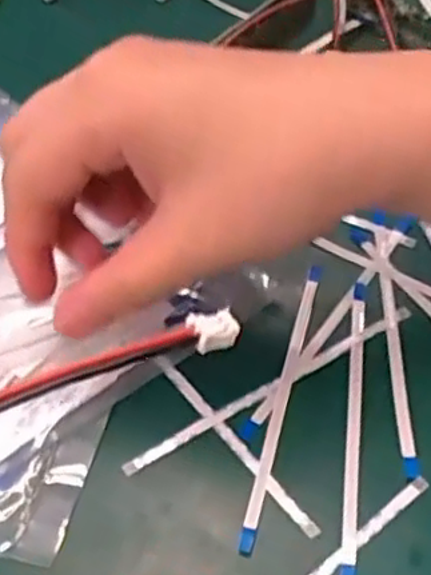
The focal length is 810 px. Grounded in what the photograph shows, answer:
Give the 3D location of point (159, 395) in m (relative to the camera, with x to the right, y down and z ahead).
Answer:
(-0.020, 0.038, 0.283)

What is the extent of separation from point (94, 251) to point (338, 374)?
0.095 metres

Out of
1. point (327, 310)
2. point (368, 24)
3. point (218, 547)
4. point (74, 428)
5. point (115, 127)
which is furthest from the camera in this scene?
point (368, 24)

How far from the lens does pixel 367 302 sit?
0.303m

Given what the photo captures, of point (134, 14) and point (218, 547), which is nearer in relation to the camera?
point (218, 547)

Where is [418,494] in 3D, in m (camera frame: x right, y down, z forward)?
(0.066, 0.067, 0.256)

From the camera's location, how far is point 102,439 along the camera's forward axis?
27.2 centimetres

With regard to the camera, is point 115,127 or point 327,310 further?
point 327,310

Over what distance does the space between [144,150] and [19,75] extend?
231mm

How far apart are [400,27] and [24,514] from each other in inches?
11.14

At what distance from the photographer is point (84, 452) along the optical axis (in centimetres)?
26.8

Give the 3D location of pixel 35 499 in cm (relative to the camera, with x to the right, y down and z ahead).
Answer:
(-5.8, 6.8, 25.8)

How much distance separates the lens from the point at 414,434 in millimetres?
269

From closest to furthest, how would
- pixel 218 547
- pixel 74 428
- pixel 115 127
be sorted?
pixel 115 127
pixel 218 547
pixel 74 428

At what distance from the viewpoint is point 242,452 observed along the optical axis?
267 millimetres

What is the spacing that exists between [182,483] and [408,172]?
120 mm

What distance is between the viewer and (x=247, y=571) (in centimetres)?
24.2

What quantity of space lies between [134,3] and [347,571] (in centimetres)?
31.2

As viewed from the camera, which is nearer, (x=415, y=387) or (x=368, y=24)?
(x=415, y=387)

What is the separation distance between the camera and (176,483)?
10.30 inches

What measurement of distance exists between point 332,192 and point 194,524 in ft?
0.368

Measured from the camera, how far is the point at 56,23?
0.428 m

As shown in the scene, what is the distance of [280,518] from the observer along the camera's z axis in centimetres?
25.2
